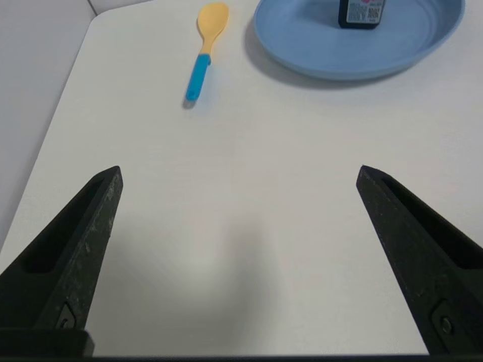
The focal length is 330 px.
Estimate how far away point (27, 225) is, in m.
0.305
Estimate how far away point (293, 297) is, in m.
0.218
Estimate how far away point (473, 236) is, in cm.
21.2
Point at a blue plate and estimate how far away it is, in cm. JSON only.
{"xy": [333, 53], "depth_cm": 32.7}
